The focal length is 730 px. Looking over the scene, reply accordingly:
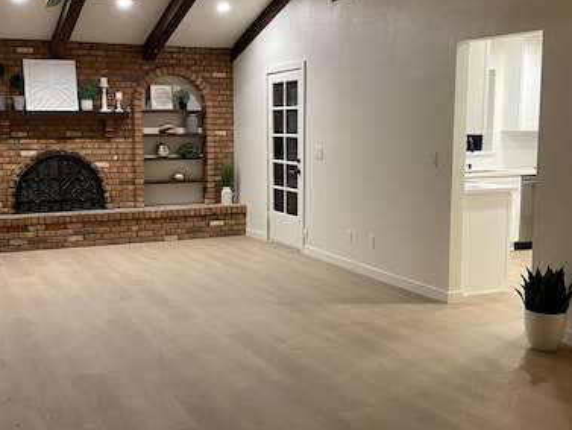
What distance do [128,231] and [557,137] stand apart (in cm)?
534

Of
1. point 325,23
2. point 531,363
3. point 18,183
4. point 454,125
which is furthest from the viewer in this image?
point 18,183

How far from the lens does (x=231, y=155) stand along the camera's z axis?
9.39 m

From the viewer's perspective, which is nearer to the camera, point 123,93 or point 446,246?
point 446,246

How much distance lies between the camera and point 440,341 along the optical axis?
14.9ft

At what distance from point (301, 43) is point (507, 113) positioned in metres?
2.36

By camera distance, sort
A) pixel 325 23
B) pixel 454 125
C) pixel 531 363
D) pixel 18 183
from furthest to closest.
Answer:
pixel 18 183
pixel 325 23
pixel 454 125
pixel 531 363

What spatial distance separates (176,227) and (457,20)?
4515 mm

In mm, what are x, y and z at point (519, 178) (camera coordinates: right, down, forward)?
(2390, -370, 7523)

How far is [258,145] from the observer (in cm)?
863

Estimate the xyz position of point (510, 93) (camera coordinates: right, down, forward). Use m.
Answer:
(2.39, -1.29, 7.85)

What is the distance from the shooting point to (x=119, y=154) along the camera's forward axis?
29.0 feet

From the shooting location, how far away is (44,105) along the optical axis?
8272 millimetres

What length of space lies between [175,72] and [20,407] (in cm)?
622

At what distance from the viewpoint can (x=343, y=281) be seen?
20.5 feet

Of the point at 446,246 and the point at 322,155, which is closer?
the point at 446,246

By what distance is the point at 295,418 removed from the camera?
3323 mm

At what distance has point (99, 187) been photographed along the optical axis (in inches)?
345

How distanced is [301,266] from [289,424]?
3.72 meters

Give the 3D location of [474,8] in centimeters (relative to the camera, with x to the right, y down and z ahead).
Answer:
(130, -143, 512)

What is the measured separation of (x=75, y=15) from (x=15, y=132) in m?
1.69

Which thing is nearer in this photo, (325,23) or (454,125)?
(454,125)

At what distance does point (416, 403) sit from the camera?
3.52 m
